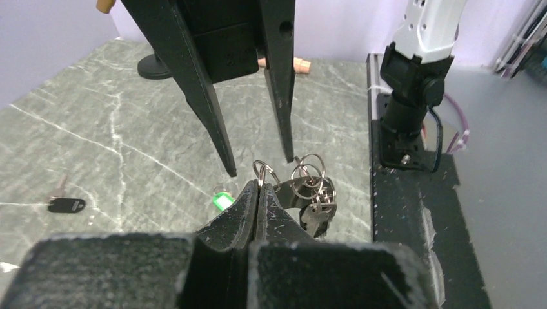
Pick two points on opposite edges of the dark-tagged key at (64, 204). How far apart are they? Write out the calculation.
Real size ≈ 4.8 cm
Edge pixels: (49, 204), (84, 206)
Apparent size = √((84 - 49)² + (206 - 204)²) = 35 px
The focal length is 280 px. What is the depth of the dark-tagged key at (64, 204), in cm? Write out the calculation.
Distance = focal length × real size / apparent size = 280 × 4.8 / 35 = 38.4 cm
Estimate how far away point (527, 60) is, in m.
0.600
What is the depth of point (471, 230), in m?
0.351
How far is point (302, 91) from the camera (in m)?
0.583
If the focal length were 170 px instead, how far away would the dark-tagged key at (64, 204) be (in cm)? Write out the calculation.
Distance = focal length × real size / apparent size = 170 × 4.8 / 35 = 23.3 cm
